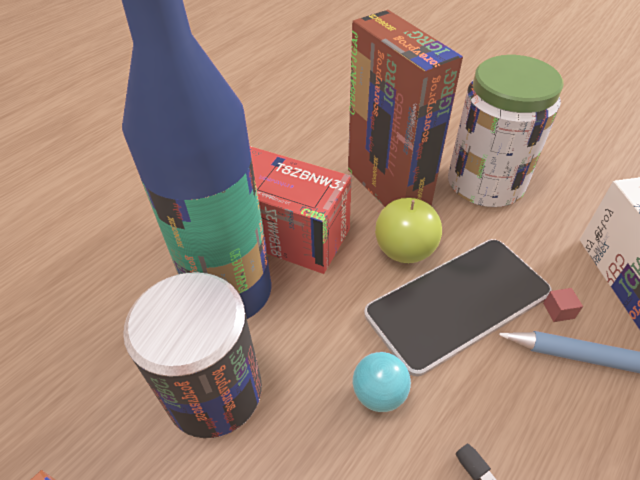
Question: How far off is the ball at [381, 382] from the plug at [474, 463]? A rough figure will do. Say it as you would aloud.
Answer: Eight centimetres

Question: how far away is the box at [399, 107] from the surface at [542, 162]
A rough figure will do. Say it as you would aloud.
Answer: Twenty-three centimetres

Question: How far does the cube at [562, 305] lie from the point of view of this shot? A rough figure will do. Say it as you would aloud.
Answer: Forty-one centimetres

